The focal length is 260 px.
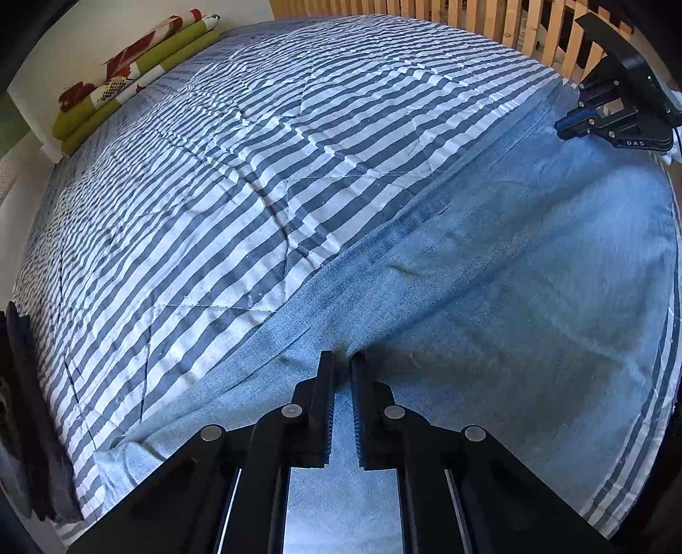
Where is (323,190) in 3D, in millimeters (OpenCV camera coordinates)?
(-13, -70, 175)

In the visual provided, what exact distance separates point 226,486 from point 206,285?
13.6 cm

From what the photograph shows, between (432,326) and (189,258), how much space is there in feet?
0.557

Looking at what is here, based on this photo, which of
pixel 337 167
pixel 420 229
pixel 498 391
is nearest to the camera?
pixel 498 391

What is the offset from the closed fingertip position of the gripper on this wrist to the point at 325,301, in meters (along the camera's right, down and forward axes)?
(-0.008, -0.029, 0.004)

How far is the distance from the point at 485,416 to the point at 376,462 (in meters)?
0.075

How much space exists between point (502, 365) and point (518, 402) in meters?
0.023

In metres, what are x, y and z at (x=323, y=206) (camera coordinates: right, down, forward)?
(-0.012, -0.056, 0.169)

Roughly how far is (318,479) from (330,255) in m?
0.126

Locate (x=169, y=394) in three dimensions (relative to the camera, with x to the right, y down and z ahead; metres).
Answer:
(-0.113, 0.068, 0.136)

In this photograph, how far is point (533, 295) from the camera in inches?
4.82

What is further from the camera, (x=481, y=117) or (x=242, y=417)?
(x=481, y=117)

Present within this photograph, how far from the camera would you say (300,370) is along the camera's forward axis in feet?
0.417

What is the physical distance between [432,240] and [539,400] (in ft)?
0.359

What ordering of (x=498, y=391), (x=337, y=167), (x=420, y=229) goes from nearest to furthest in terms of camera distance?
(x=498, y=391) → (x=420, y=229) → (x=337, y=167)

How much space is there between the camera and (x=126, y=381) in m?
0.142

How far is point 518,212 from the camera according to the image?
5.44 inches

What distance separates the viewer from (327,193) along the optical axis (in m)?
0.174

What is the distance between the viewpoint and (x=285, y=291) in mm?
151

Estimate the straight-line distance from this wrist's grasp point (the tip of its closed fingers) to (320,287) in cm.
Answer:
3.8

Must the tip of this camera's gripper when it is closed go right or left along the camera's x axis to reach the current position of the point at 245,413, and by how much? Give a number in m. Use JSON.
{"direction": "left", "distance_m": 0.052}

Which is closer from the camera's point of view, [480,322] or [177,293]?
[480,322]

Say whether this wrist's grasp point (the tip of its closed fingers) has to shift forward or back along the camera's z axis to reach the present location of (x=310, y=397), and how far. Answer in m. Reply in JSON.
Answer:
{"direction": "back", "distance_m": 0.038}

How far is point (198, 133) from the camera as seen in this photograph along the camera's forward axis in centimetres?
24.0

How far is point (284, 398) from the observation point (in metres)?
0.124

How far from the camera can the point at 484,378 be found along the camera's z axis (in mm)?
113

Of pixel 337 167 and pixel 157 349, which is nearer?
pixel 157 349
